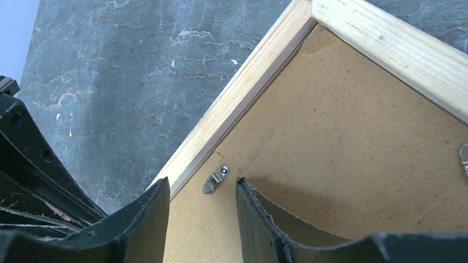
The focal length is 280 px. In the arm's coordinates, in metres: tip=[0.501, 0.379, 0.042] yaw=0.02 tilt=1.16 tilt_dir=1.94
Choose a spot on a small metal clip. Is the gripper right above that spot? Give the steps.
Small metal clip: at (215, 179)
Spot straight below the gripper: (222, 184)
Offset right in the picture ≈ -0.004 m
Offset up in the picture ≈ 0.004 m
Picture right, in the arm's axes = (cos(yaw), sin(yaw)) = (cos(0.02), sin(0.02)) = (1.000, 0.020)
Picture up, in the arm's axes = (-sin(yaw), cos(yaw)) = (-0.020, 1.000)
Move = offset right * picture right + offset up * picture up = -0.004 * (1.000, 0.020) + 0.004 * (-0.020, 1.000) = (-0.004, 0.004) m
Target = tip + move = (0.501, 0.379) + (-0.004, 0.004) = (0.497, 0.383) m
Distance to move = sqrt((-0.004)^2 + 0.004^2) = 0.006 m
Lined up (within 0.02 m)? 0.006 < 0.02, so yes
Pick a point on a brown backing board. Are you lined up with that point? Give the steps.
Brown backing board: at (342, 142)
Spot straight below the gripper: (222, 184)
Offset right in the picture ≈ 0.066 m
Offset up in the picture ≈ 0.019 m
Picture right, in the arm's axes = (cos(yaw), sin(yaw)) = (cos(0.02), sin(0.02)) = (1.000, 0.020)
Picture up, in the arm's axes = (-sin(yaw), cos(yaw)) = (-0.020, 1.000)
Move = offset right * picture right + offset up * picture up = 0.066 * (1.000, 0.020) + 0.019 * (-0.020, 1.000) = (0.066, 0.020) m
Target = tip + move = (0.501, 0.379) + (0.066, 0.020) = (0.567, 0.399) m
Distance to move = sqrt(0.066^2 + 0.020^2) = 0.069 m
Lined up (within 0.02 m)? 0.069 >= 0.02, so no
